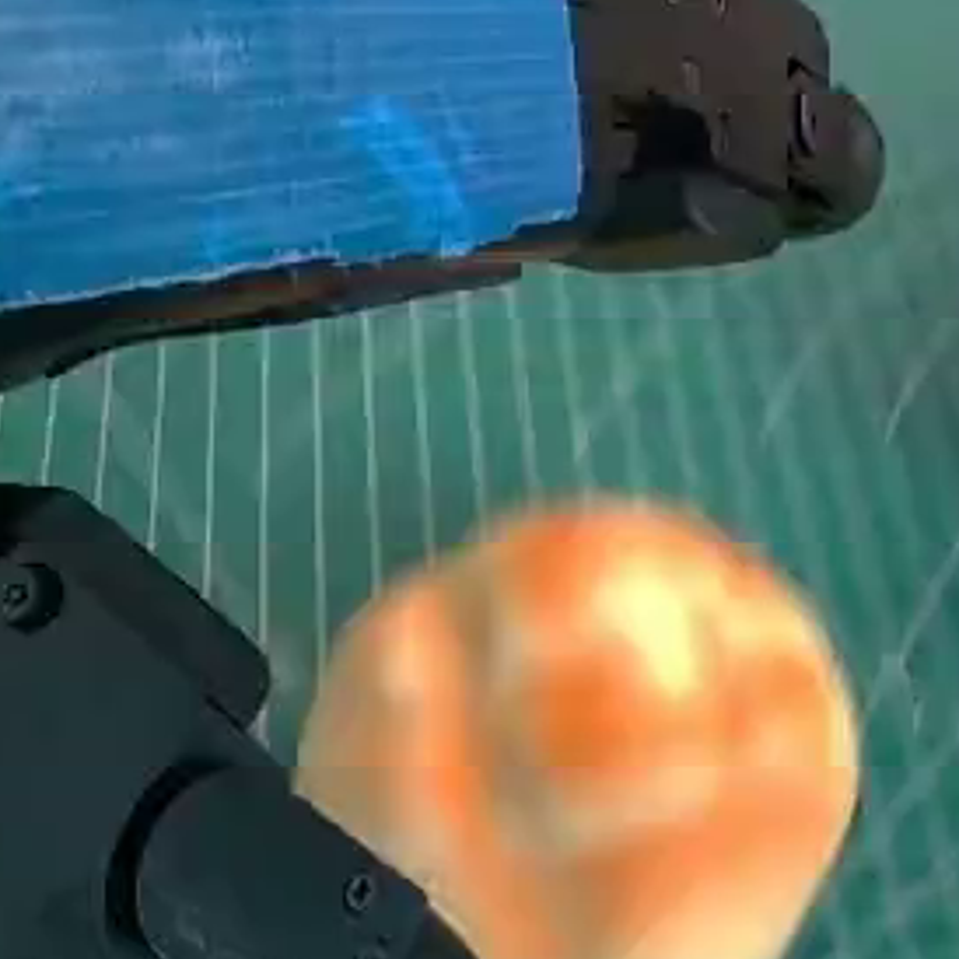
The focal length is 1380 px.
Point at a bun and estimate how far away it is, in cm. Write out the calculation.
Pixel: (586, 764)
Opposite edges: (431, 561), (788, 946)
Apparent size = √((788 - 431)² + (946 - 561)²) = 525 px
Physical size ≈ 6.6 cm
Distance = focal length × physical size / apparent size = 1380 × 6.6 / 525 = 17.3 cm
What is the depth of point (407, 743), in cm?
16.6
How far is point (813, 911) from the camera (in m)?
0.20
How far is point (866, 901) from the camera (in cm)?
20.4
